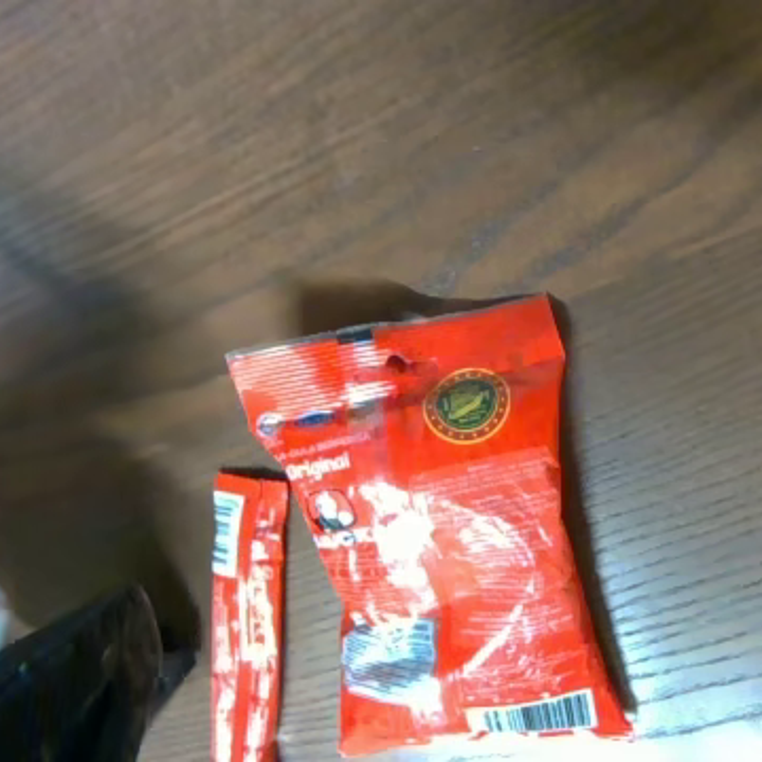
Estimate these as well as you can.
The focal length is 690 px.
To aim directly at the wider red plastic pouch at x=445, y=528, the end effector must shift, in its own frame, down.
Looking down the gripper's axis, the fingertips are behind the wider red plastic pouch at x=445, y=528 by 0.11 m.
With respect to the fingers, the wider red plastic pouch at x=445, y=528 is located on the left.
